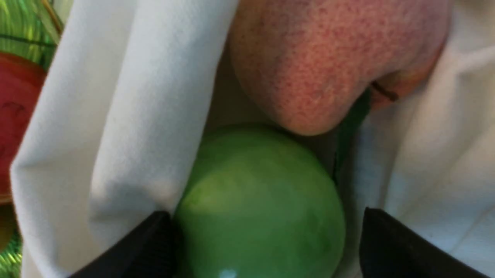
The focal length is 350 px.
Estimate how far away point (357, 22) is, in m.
0.094
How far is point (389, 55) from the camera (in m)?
0.099
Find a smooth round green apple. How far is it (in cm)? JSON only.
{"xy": [258, 217], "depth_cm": 10.4}
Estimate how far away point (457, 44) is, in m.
0.112
